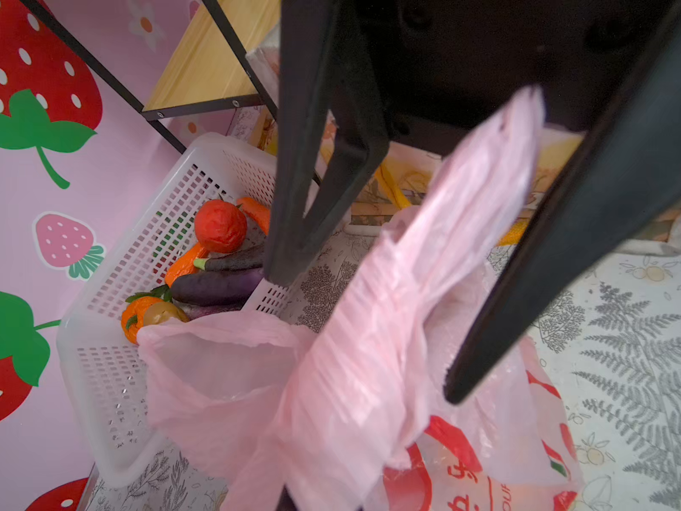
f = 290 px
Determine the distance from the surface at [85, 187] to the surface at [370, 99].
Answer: 18.8 inches
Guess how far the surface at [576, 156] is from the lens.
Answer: 2.2 inches
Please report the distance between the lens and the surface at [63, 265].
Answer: 14.5 inches
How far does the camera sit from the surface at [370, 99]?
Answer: 3.9 inches
